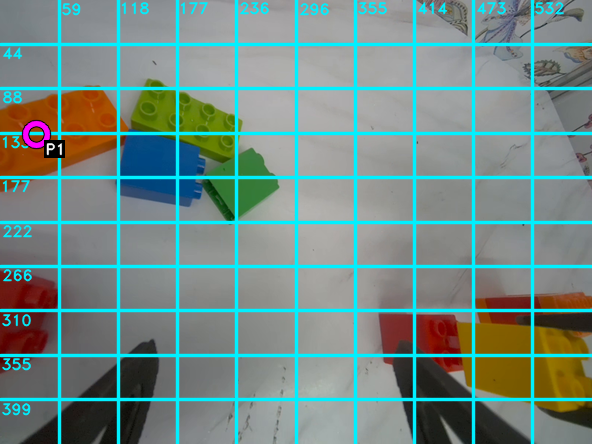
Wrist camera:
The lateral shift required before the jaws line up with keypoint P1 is 11.3 centimeters left.
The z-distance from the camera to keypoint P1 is 11.7 centimeters.
